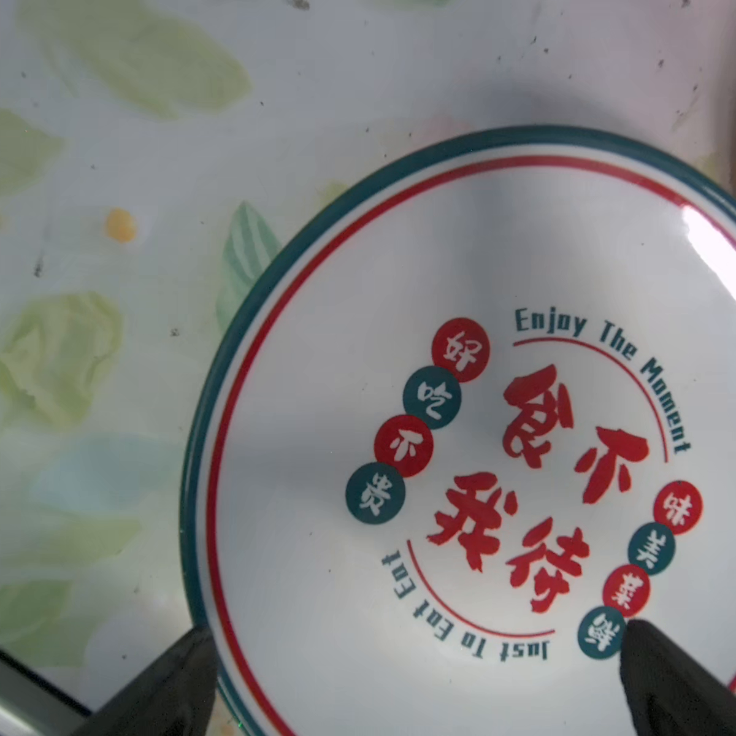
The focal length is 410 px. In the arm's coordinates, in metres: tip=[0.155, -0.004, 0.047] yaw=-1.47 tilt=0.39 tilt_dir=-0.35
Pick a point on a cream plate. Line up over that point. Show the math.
Cream plate: at (521, 384)
Where the gripper would land: (389, 551)
Offset right in the image ≈ 0.043 m
Offset up in the image ≈ 0.051 m
Image right, in the arm's axes = (cos(yaw), sin(yaw)) = (cos(-1.47), sin(-1.47)) = (0.101, -0.995)
Image up, in the arm's axes = (-sin(yaw), cos(yaw)) = (0.995, 0.101)
Move = offset right · image right + offset up · image up = 0.043 · (0.101, -0.995) + 0.051 · (0.995, 0.101) = (0.055, -0.038) m
Goal = tip + move = (0.155, -0.004) + (0.055, -0.038) = (0.210, -0.042) m
Distance to move = √(0.055² + (-0.038)²) = 0.067 m
Lined up before moving (within 0.02 m)? 0.067 ≥ 0.02, so no
